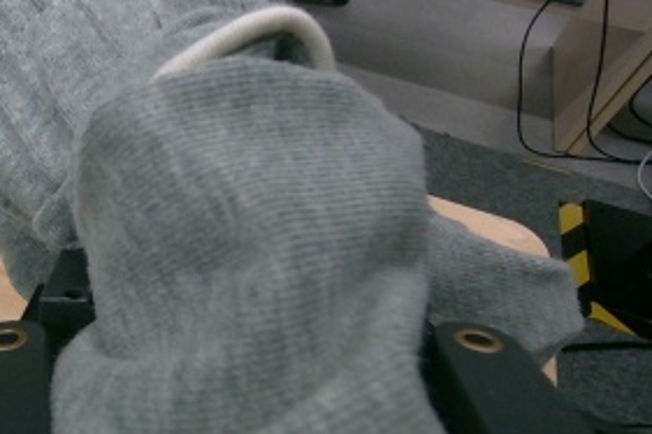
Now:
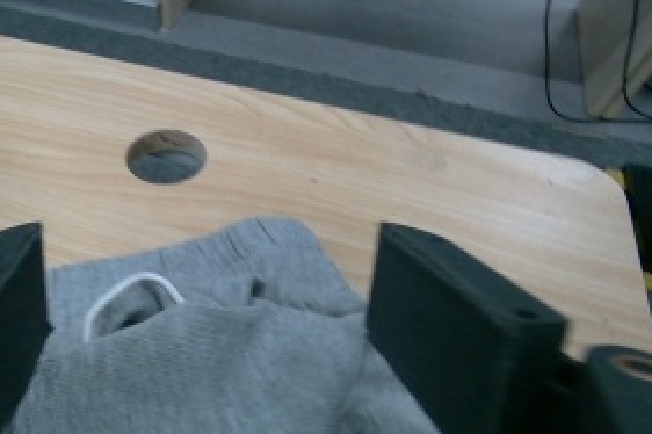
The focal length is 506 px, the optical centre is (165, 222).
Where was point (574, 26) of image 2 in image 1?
[548, 63]
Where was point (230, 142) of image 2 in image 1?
hidden
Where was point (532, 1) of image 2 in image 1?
[511, 37]
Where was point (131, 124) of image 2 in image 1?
hidden
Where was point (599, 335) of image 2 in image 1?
hidden
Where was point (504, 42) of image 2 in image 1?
[483, 75]
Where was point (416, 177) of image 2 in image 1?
hidden
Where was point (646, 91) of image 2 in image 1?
[609, 131]
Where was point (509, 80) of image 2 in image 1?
[485, 111]
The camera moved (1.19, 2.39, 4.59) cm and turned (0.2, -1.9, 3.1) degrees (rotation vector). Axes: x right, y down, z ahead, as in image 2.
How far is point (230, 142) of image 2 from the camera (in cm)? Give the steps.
In image 1: hidden, so can't triangulate
Depth by eye ≈ 31.8 cm
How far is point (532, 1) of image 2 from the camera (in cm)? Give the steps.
In image 1: (511, 37)
Lens distortion: small
With the camera's turn undone = (511, 37) rotated by (-0.2, 1.9, -3.1) degrees = (525, 15)
Parallax in y = 15 - 1 = 14 px
Pixels from centre = 15 - 222 = -207 px
Depth = (focal length * move down - pixels from centre * move ahead) / parallax = (506 * 2.39 - (-207) * 4.59) / 14 = (1209.34 - (-950.13)) / 14 = 2159.47 / 14 = 154.2 cm
